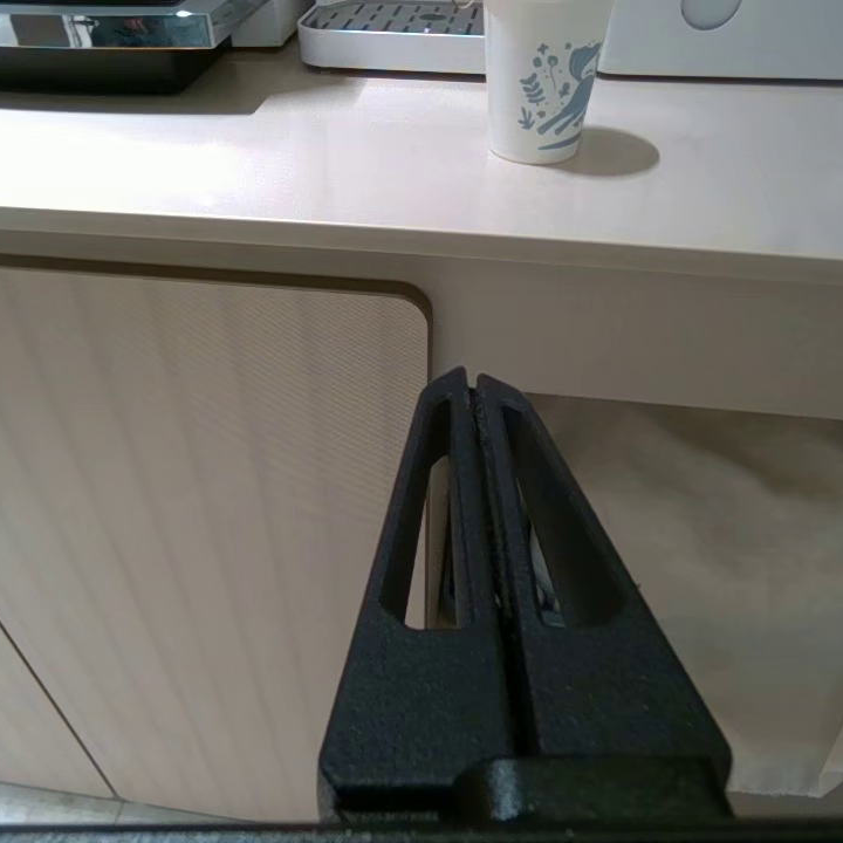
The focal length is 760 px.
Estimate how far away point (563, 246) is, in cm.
38.1
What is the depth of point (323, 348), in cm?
43.7
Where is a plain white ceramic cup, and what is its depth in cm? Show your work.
Location: (532, 130)
Edge pixels: (487, 81), (594, 81)
Size in the image = 594 - 487 = 107 px
True size: about 5.8 cm
Depth = focal length * true size / size in the image = 760 * 5.8 / 107 = 41.2 cm
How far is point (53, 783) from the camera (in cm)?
100.5
